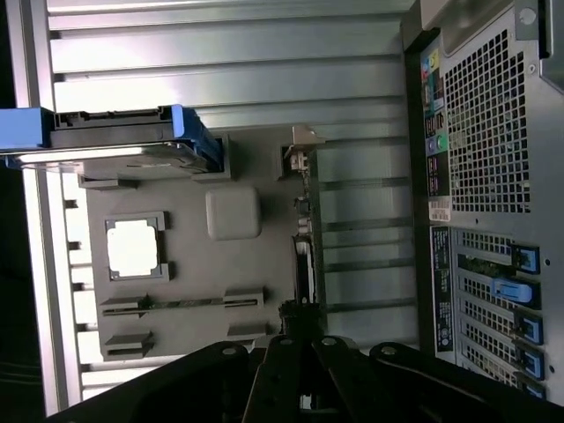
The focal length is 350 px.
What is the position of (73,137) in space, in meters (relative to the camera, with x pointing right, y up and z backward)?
(-0.106, 0.040, -0.176)

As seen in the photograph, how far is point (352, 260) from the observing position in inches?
13.31

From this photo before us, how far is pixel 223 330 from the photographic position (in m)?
0.329

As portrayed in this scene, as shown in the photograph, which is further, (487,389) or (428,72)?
(428,72)

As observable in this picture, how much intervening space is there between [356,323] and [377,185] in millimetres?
137

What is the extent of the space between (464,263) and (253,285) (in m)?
0.191

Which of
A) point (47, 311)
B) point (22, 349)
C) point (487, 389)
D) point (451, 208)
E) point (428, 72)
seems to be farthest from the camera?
point (22, 349)

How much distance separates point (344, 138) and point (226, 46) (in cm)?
14.2

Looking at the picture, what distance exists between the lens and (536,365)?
19.7 cm

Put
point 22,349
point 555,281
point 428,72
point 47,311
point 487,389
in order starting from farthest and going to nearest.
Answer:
point 22,349, point 47,311, point 428,72, point 555,281, point 487,389

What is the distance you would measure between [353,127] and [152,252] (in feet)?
0.726

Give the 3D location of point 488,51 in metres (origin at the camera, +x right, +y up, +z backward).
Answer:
(0.134, 0.106, -0.222)

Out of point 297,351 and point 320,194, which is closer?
point 297,351

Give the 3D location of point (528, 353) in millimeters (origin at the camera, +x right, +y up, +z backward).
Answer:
(145, -81, -201)

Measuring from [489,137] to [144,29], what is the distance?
311 mm

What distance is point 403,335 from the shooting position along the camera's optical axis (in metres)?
0.340

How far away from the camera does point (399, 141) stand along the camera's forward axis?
13.12 inches

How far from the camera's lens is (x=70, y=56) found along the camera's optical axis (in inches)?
12.83

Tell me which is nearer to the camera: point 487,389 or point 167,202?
point 487,389

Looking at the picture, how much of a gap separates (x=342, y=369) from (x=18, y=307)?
1417 millimetres

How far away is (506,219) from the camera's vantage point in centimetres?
21.7

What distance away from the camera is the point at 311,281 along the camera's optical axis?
0.253 meters

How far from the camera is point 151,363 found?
33.6 centimetres
